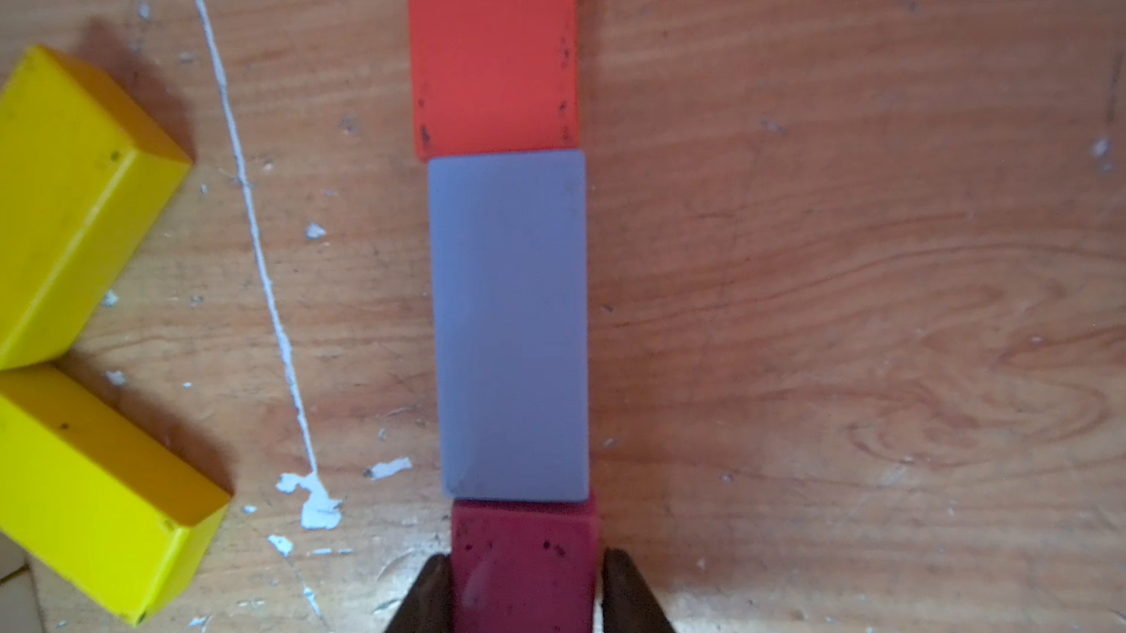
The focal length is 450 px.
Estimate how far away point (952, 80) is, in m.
0.085
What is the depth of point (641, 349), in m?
0.097
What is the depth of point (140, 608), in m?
0.101
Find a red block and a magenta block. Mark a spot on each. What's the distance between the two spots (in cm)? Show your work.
Red block: pixel (492, 39), depth ~ 8.0 cm
Magenta block: pixel (525, 625), depth ~ 8.5 cm
Offset across the image ~ 10.0 cm
Depth offset = 8.5 - 8.0 = 0.5 cm
Total distance = sqrt(offset across the image**2 + depth offset**2) = sqrt(10.0**2 + 0.5**2) = 10.0 cm
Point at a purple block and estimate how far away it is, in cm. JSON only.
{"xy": [509, 325], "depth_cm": 8.4}
